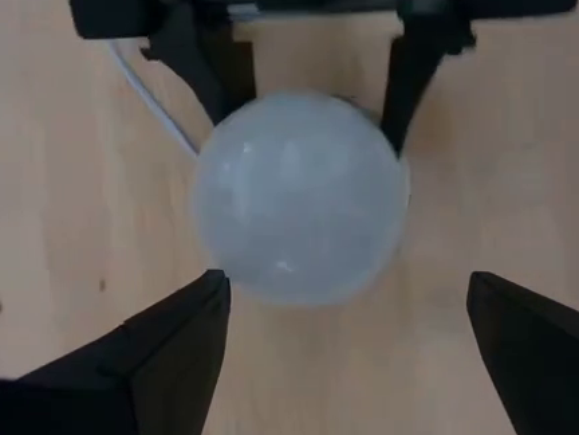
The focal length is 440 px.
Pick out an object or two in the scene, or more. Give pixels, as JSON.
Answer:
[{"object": "globe", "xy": [300, 198]}]

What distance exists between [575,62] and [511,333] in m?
0.223

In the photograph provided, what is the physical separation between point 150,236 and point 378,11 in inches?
7.22

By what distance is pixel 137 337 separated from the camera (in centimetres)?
7.1

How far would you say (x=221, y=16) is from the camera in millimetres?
183

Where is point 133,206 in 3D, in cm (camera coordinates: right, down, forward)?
(-9.7, -0.7, 27.4)

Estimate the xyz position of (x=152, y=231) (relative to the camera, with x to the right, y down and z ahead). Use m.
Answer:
(-0.084, 0.009, 0.270)

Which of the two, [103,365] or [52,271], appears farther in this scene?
[52,271]

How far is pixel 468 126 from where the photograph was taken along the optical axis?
24.5cm

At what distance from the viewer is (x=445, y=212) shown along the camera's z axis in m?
0.243

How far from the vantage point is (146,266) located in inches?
10.59

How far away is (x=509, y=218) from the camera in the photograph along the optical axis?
0.236 metres

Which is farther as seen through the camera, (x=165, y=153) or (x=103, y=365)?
(x=165, y=153)

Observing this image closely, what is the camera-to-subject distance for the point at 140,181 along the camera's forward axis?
0.275 meters

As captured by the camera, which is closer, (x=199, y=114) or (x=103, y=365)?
(x=103, y=365)

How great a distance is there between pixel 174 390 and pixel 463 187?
21.1 cm

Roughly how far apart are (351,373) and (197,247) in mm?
116

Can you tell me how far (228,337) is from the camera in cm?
25.7
